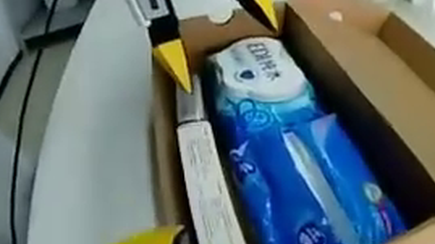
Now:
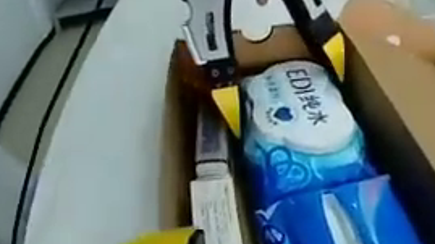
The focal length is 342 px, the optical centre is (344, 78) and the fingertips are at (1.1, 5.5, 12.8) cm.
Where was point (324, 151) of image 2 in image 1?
[281, 99]
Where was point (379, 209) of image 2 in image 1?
[328, 138]
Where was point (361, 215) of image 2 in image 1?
[315, 144]
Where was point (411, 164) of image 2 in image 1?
[358, 108]
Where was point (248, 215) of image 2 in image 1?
[223, 156]
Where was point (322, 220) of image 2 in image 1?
[284, 149]
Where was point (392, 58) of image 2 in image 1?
[337, 31]
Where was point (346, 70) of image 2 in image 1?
[286, 27]
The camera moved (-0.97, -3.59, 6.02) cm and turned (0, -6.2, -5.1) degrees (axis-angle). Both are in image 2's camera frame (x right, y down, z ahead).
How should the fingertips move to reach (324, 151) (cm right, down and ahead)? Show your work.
Same point in image 1: (281, 99)
Lens distortion: small
With the camera's turn undone = (281, 99) rotated by (0, 6.2, 5.1) degrees = (317, 95)
Disparity in y = 95 - 151 = -56 px
Pixels from centre = 95 - 78 = 17 px
Depth = (focal length · move down - pixels from centre · move ahead) / disparity = (342 · (-3.59) - 17 · 6.02) / (-56) = (-1227.78 - 102.34) / (-56) = -1330.12 / (-56) = 23.8 cm
Right of the camera = (x - centre x) · depth / focal length = (324 - 344) · 23.8 / 342 = -1.4 cm
Down from the camera = (y - centre y) · depth / focal length = (151 - 78) · 23.8 / 342 = 5.1 cm
Offset = (right, down, depth) - fingertips = (-1.4, 5.1, 23.8) - (1.1, 5.5, 12.8) = (-2.5, -0.4, 11.0) cm
Would the fingertips close on that exact spot? no
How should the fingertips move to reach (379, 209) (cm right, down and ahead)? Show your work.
Same point in image 1: (328, 138)
Lens distortion: too large to triangulate
Estimated depth ≈ 20.1 cm
Right of the camera ≈ 2.1 cm
Down from the camera ≈ 8.1 cm
Offset = (right, down, depth) - fingertips = (2.1, 8.1, 20.1) - (1.1, 5.5, 12.8) = (1.0, 2.6, 7.3) cm
Would the fingertips close on that exact spot? no
